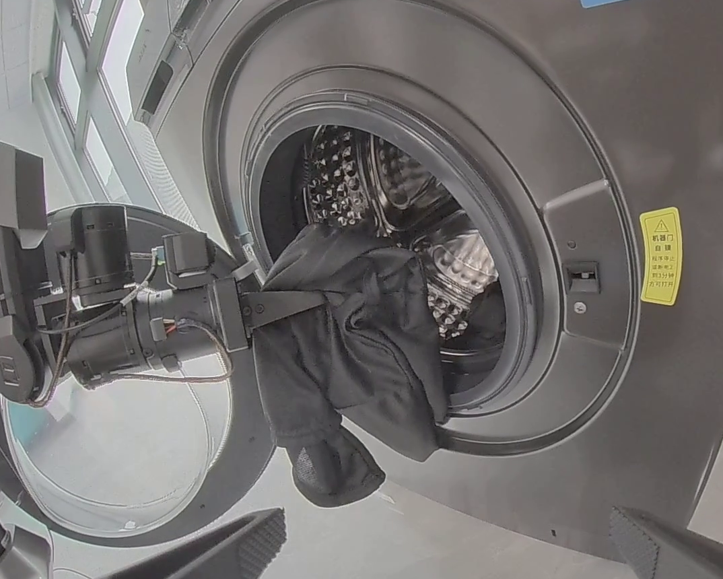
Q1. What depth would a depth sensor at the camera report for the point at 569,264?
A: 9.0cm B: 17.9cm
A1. B

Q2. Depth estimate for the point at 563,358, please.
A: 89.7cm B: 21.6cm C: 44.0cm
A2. B

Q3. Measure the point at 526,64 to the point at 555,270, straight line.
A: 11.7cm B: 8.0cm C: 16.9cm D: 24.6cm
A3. A

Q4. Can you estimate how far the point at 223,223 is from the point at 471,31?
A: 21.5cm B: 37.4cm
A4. B

